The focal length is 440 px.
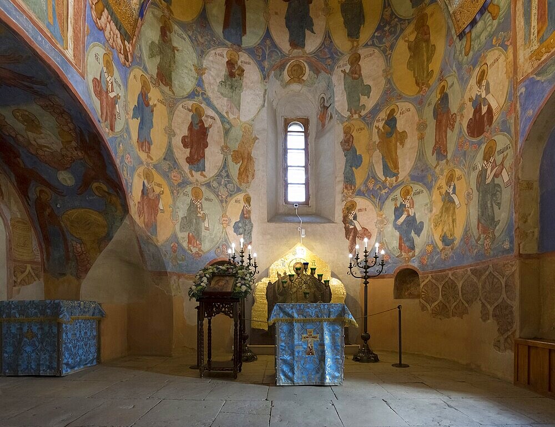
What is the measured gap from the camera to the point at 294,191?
44.8 feet

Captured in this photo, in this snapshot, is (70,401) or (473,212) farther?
(473,212)

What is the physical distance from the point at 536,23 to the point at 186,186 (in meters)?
8.18

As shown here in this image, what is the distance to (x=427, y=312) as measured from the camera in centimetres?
1046

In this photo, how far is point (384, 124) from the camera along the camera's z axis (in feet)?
40.2

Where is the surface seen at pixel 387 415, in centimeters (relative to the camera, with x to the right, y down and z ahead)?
(132, 244, 534)

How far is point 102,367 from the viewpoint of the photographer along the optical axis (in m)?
8.77

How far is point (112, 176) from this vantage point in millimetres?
8719

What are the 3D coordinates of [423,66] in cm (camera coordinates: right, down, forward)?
(376, -377, 1138)

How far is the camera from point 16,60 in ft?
20.0

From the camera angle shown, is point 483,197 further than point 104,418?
Yes

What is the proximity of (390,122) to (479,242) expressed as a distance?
4.76 metres

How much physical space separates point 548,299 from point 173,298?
7765 mm

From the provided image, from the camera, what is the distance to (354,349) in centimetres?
1045

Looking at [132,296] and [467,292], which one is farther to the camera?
[132,296]

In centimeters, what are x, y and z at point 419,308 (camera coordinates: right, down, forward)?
(345, 231, 1077)

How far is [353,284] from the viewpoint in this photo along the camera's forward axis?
39.7 feet

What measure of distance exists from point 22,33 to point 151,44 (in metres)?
5.38

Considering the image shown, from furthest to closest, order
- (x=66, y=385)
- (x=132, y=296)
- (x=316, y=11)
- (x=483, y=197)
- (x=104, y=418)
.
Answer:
1. (x=316, y=11)
2. (x=132, y=296)
3. (x=483, y=197)
4. (x=66, y=385)
5. (x=104, y=418)

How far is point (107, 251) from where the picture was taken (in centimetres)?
1002

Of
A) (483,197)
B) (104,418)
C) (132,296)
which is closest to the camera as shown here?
(104,418)

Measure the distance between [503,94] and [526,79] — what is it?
2.36 feet

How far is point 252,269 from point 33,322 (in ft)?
18.3
